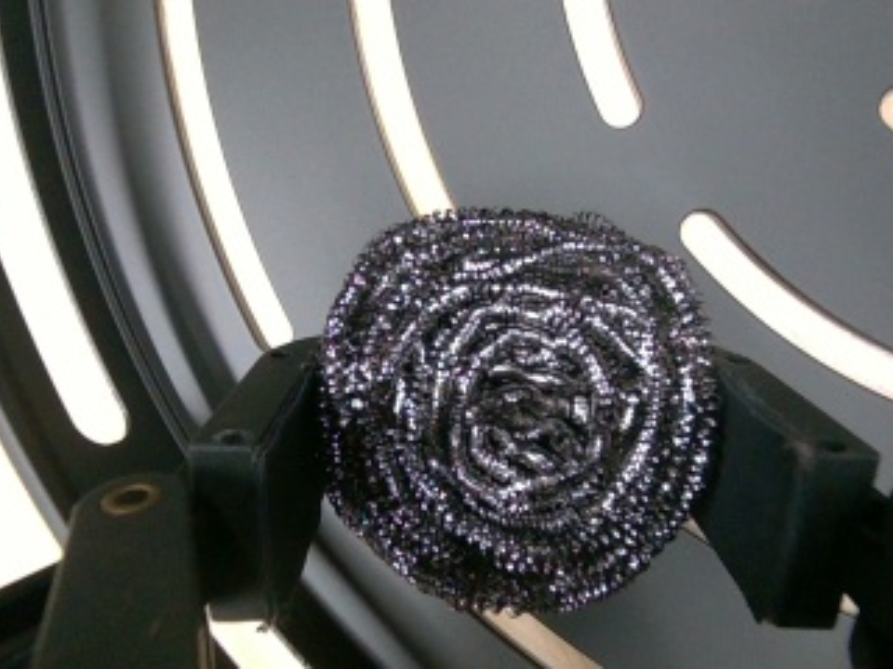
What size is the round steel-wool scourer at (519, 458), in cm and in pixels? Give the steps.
True size ≈ 5.3 cm
Opposite edges: (519, 213), (519, 609)
Apparent size = 609 − 213 = 396 px
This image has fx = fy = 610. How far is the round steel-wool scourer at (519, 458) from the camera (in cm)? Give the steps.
Depth = focal length × true size / apparent size = 610 × 5.3 / 396 = 8.2 cm
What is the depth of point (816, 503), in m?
0.068
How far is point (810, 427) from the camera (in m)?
0.071
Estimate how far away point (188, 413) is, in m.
0.127
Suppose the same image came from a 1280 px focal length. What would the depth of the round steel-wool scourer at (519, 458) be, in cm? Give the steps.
Depth = focal length × true size / apparent size = 1280 × 5.3 / 396 = 17.1 cm
